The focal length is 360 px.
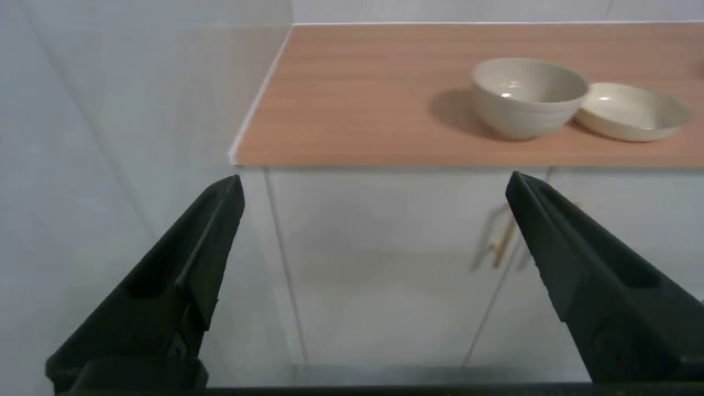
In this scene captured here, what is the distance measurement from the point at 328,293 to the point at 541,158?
0.47 m

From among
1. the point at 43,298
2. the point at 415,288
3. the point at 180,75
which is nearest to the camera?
the point at 43,298

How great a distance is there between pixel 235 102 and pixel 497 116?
1.101 feet

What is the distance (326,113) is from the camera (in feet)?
1.74

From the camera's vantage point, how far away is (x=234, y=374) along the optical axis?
50.2cm

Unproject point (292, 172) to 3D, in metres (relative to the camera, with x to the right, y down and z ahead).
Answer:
(-0.080, -0.042, 0.489)

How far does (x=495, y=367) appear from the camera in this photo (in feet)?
3.28

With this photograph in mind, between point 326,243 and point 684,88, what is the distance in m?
0.69

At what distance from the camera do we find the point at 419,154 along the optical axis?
457mm

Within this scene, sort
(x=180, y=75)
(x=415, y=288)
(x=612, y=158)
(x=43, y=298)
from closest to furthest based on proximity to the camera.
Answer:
(x=43, y=298)
(x=180, y=75)
(x=612, y=158)
(x=415, y=288)

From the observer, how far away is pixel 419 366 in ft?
3.29

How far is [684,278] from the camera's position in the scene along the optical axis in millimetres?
663

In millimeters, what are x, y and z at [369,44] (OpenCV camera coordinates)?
(40, -341, 765)

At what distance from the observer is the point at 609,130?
47.1 centimetres

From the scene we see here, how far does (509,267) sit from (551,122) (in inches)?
12.18

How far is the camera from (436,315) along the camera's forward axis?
0.78 meters

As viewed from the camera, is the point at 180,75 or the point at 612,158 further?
the point at 612,158

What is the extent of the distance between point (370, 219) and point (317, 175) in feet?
0.40

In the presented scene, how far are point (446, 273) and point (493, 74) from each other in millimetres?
354

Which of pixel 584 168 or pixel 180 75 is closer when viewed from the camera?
pixel 180 75

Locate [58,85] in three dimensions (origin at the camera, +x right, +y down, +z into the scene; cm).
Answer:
(-15.8, -6.4, 19.0)

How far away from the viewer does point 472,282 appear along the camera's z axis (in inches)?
27.05

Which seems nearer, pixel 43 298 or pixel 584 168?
pixel 43 298
